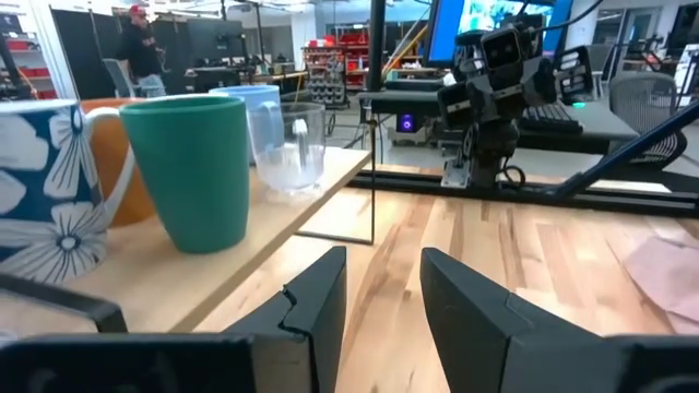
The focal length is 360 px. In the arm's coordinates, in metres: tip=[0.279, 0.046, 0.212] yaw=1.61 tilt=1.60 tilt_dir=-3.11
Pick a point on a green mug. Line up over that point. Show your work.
Green mug: at (186, 129)
Where the gripper would land: below the image
Gap right in the image ≈ -0.108 m
Gap up in the image ≈ 0.111 m
Image right, in the arm's axes = (cos(yaw), sin(yaw)) = (cos(1.61), sin(1.61)) = (-0.039, 0.999)
Image up, in the arm's axes = (-sin(yaw), cos(yaw)) = (-0.999, -0.039)
Move = gap right × image right + gap up × image up = -0.108 × (-0.039, 0.999) + 0.111 × (-0.999, -0.039) = (-0.107, -0.112) m
Target = tip + move = (0.279, 0.046) + (-0.107, -0.112) = (0.172, -0.066) m
Distance to move = √((-0.107)² + (-0.112)²) = 0.155 m
Lined up before moving (within 0.02 m)? 0.155 ≥ 0.02, so no
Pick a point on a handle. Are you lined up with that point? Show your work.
Handle: at (101, 114)
Where the gripper would land: below the image
Gap right in the image ≈ -0.176 m
Gap up in the image ≈ 0.138 m
Image right, in the arm's axes = (cos(yaw), sin(yaw)) = (cos(1.61), sin(1.61)) = (-0.039, 0.999)
Image up, in the arm's axes = (-sin(yaw), cos(yaw)) = (-0.999, -0.039)
Move = gap right × image right + gap up × image up = -0.176 × (-0.039, 0.999) + 0.138 × (-0.999, -0.039) = (-0.131, -0.181) m
Target = tip + move = (0.279, 0.046) + (-0.131, -0.181) = (0.148, -0.135) m
Distance to move = √((-0.131)² + (-0.181)²) = 0.223 m
Lined up (within 0.02 m)? 0.223 ≥ 0.02, so no
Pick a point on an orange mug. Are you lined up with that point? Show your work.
Orange mug: at (110, 142)
Where the gripper would land: below the image
Gap right in the image ≈ -0.182 m
Gap up in the image ≈ 0.152 m
Image right, in the arm's axes = (cos(yaw), sin(yaw)) = (cos(1.61), sin(1.61)) = (-0.039, 0.999)
Image up, in the arm's axes = (-sin(yaw), cos(yaw)) = (-0.999, -0.039)
Move = gap right × image right + gap up × image up = -0.182 × (-0.039, 0.999) + 0.152 × (-0.999, -0.039) = (-0.145, -0.188) m
Target = tip + move = (0.279, 0.046) + (-0.145, -0.188) = (0.134, -0.142) m
Distance to move = √((-0.145)² + (-0.188)²) = 0.237 m
Lined up (within 0.02 m)? 0.237 ≥ 0.02, so no
